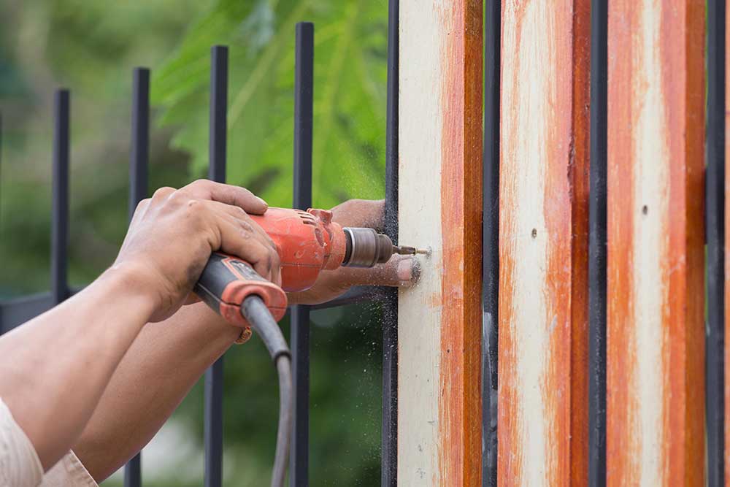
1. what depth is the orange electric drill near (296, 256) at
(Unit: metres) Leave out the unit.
1.453
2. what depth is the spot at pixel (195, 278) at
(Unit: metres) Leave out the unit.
1.329
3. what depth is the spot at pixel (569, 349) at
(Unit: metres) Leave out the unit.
1.340
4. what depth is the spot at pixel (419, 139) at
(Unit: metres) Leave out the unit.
1.521
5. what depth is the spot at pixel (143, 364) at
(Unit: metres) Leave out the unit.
1.555
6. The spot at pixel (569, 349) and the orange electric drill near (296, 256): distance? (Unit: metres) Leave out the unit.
0.314
